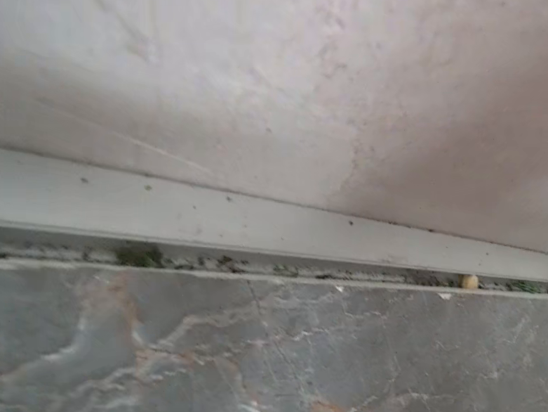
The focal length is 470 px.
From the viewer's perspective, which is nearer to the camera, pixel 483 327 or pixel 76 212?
pixel 76 212

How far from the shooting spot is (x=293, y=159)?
6.33 inches

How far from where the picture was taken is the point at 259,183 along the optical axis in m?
0.172

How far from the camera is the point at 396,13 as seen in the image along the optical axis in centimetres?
10.9

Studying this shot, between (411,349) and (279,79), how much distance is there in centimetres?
11.0

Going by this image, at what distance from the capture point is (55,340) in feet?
0.378

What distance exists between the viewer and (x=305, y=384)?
145 mm

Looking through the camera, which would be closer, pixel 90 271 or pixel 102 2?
pixel 102 2

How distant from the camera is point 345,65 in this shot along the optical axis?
0.124 meters

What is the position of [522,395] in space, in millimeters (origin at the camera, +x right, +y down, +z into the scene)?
(124, 88, 209)

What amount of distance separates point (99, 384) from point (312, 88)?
8.6 cm

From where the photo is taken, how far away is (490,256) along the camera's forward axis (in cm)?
25.9

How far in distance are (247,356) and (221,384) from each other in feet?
0.037

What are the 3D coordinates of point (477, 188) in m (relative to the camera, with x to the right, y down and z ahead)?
(0.090, -0.008, 0.197)

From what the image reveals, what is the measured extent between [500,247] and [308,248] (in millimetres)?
151

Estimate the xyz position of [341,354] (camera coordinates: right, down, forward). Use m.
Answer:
(0.024, 0.048, 0.157)

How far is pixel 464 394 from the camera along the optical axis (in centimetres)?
18.5

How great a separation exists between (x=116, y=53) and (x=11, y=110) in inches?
1.23

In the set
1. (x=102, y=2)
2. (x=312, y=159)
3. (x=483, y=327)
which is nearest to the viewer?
(x=102, y=2)

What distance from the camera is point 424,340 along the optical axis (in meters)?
0.183

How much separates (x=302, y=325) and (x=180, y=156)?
61 millimetres

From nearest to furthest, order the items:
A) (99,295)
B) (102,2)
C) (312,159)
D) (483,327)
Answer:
(102,2) < (99,295) < (312,159) < (483,327)

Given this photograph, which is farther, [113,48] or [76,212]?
[76,212]
